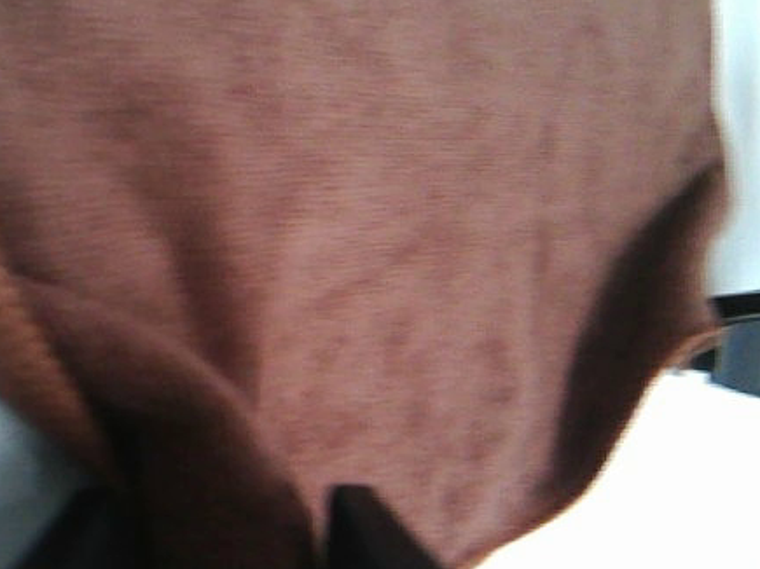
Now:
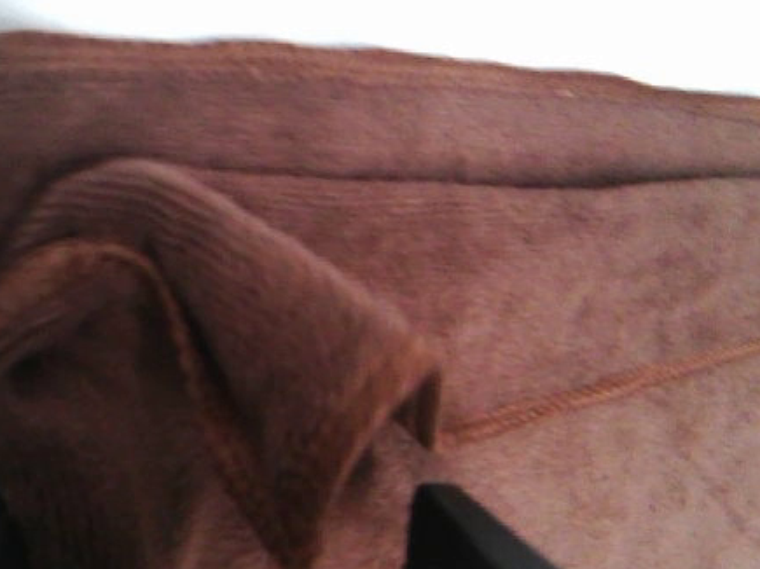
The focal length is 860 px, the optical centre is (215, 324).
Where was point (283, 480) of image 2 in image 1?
moved
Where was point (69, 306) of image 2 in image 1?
moved
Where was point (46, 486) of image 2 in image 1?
moved
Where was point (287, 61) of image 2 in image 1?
out of view
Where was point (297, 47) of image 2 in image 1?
out of view
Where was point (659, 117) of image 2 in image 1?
out of view
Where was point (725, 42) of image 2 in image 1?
out of view
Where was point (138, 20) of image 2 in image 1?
out of view
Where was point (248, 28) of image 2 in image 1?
out of view
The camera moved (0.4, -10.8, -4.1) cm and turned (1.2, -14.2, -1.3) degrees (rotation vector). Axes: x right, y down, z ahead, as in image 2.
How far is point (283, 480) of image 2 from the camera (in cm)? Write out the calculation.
In image 1: it moved, so can't triangulate
Depth ≈ 11.5 cm
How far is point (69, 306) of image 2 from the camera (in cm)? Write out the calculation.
In image 1: it moved, so can't triangulate
Depth ≈ 11.0 cm
